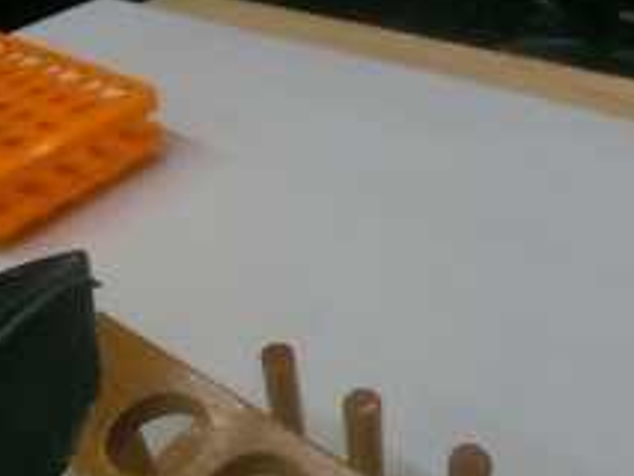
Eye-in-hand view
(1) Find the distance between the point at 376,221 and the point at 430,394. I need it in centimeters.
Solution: ~11.3 cm
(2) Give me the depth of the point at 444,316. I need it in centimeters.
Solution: ~28.0 cm
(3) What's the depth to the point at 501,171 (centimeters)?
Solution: ~36.2 cm
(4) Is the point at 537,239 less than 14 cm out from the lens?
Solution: no
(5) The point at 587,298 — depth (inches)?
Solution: ~11.0 in
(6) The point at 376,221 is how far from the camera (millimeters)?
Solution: ~337 mm
